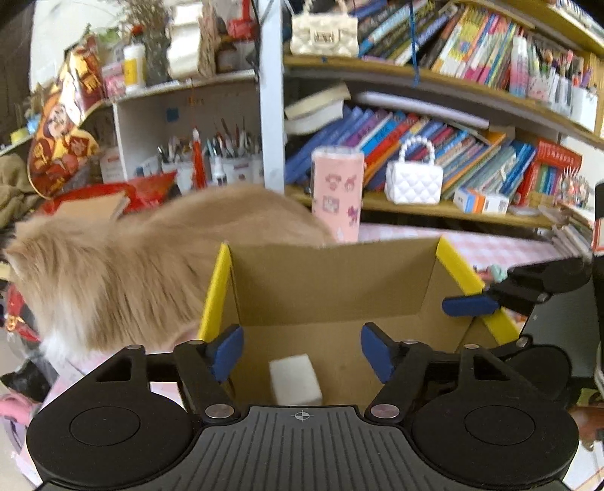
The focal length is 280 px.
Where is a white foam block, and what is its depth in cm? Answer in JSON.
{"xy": [294, 381], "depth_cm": 24.3}
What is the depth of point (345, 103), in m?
0.549
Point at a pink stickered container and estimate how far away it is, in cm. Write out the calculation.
Position in the image: (336, 190)
Opposite edges: (312, 195), (361, 195)
Span in pixels = 361 - 312 = 49 px
Actual span ≈ 8.1 cm
Distance = focal length × actual span / span in pixels = 280 × 8.1 / 49 = 46.3 cm
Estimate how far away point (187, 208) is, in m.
0.353
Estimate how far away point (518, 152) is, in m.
0.538
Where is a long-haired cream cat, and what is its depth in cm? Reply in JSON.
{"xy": [125, 264], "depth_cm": 29.3}
